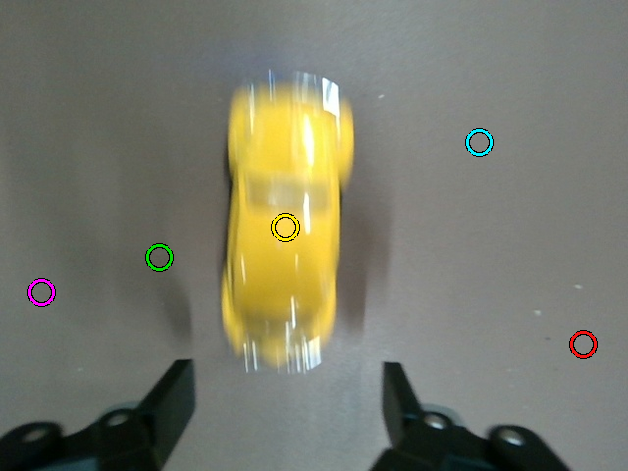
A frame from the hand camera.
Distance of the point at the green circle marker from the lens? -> 15.5 cm
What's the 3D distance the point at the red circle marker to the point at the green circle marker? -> 19.8 cm
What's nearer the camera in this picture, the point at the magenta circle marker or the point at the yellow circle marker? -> the point at the yellow circle marker
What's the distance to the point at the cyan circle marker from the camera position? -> 15.9 cm
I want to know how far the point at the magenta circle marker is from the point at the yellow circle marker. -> 10.9 cm
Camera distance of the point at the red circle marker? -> 17.9 cm
